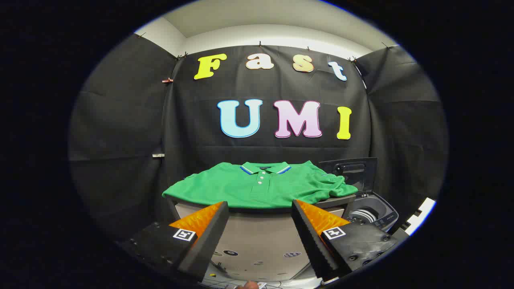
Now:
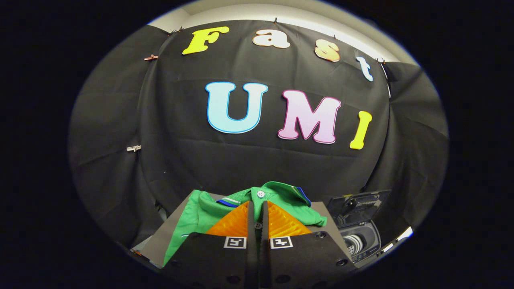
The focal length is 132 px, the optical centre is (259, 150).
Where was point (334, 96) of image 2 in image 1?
[314, 100]
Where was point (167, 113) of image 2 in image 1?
[188, 126]
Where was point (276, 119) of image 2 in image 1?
[271, 123]
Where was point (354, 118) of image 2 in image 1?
[334, 113]
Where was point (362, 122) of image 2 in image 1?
[342, 116]
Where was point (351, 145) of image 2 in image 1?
[339, 136]
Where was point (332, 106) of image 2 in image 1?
[313, 107]
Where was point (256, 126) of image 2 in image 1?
[258, 130]
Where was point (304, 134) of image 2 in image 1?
[295, 132]
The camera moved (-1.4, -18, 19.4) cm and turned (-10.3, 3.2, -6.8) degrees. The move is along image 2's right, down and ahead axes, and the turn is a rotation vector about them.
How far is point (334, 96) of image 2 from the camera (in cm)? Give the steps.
Same point in image 1: (314, 100)
Lens distortion: too large to triangulate
Depth by eye ≈ 62.0 cm
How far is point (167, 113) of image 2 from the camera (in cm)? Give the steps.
Same point in image 1: (188, 126)
Lens distortion: too large to triangulate
Depth by eye ≈ 61.8 cm
